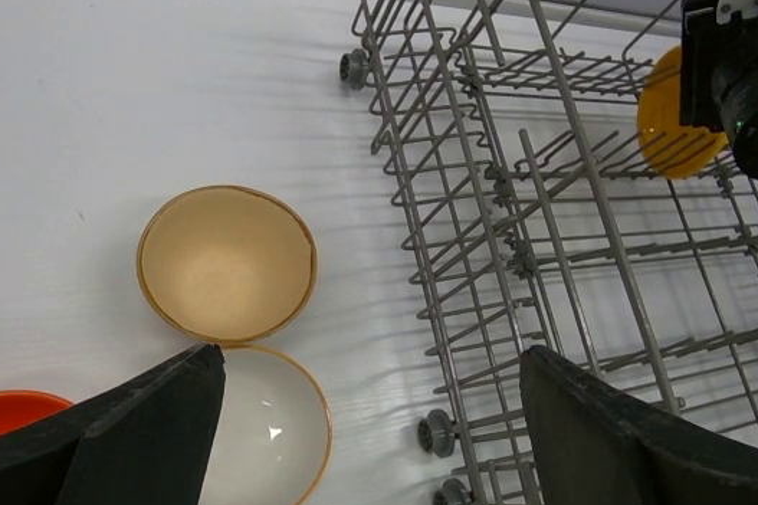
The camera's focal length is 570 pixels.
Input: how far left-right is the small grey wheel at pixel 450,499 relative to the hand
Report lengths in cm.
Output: right: 4.6 centimeters
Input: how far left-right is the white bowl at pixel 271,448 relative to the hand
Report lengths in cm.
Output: left: 8.0 centimeters
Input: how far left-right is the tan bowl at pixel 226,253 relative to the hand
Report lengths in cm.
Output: left: 11.8 centimeters
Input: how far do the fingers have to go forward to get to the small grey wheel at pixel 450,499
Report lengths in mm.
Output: 55 millimeters
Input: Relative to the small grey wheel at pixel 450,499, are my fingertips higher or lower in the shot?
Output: higher
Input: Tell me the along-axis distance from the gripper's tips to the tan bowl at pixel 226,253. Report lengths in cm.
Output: 20.2 centimeters
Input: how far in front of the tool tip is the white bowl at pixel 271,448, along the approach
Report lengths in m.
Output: 0.081 meters
